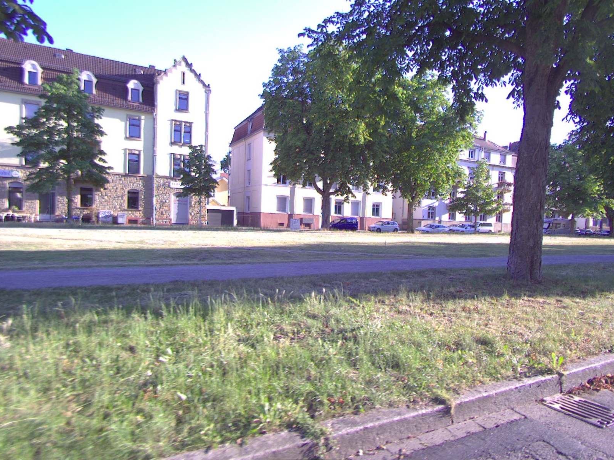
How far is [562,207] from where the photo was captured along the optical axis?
5105cm

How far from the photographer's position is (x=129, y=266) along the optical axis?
8.77 m

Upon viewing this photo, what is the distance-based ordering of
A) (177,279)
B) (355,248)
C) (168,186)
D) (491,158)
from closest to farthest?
1. (177,279)
2. (355,248)
3. (168,186)
4. (491,158)

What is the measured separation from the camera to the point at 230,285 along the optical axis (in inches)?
279

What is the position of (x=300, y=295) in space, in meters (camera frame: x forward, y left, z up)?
(6.34, 0.11, -1.06)

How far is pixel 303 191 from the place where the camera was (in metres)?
48.1

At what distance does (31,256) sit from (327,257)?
833cm

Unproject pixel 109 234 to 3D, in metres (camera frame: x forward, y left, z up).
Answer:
(19.81, 10.22, -0.22)

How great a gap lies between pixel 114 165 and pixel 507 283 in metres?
39.3

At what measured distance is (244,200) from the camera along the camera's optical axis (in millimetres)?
50518

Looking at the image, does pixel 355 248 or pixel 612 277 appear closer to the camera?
pixel 612 277

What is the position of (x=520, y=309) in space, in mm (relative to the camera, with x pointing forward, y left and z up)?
(5886, -3370, -1207)

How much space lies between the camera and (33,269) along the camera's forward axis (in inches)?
309

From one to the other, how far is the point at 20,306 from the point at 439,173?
3111cm

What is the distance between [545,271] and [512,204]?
2.16m

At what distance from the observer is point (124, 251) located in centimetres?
1208

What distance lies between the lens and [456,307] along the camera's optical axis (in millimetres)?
5877

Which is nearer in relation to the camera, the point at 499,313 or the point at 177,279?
the point at 499,313

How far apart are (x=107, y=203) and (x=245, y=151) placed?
1838 centimetres

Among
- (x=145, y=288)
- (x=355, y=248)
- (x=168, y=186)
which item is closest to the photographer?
(x=145, y=288)

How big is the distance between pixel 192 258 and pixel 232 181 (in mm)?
45329

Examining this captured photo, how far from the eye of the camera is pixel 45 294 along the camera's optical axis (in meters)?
5.77
